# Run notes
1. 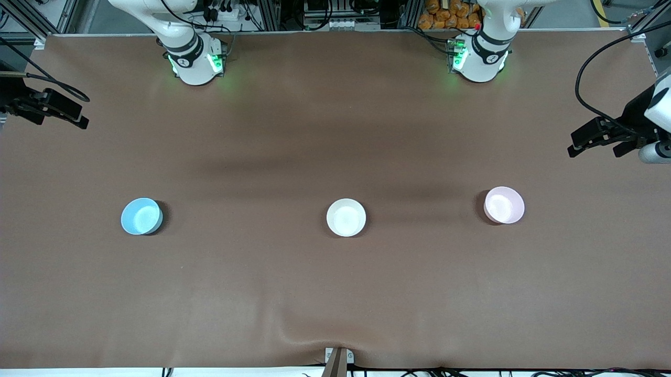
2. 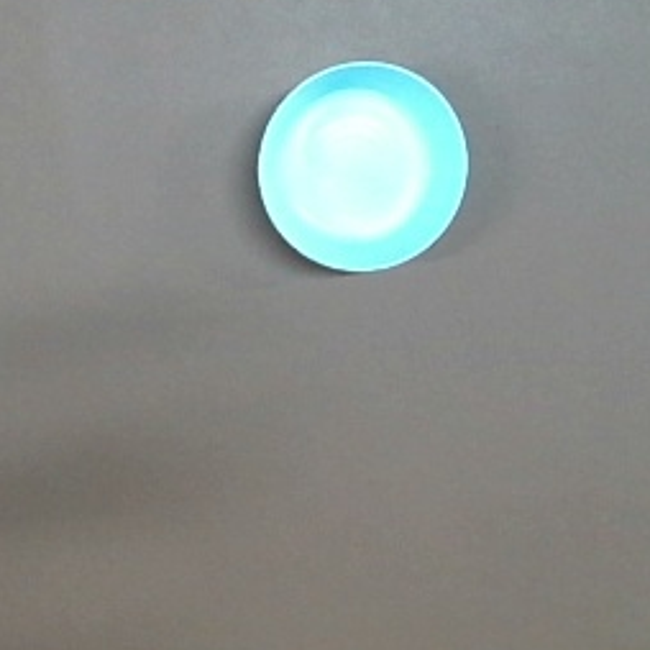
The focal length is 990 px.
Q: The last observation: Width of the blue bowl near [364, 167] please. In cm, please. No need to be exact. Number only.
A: 13
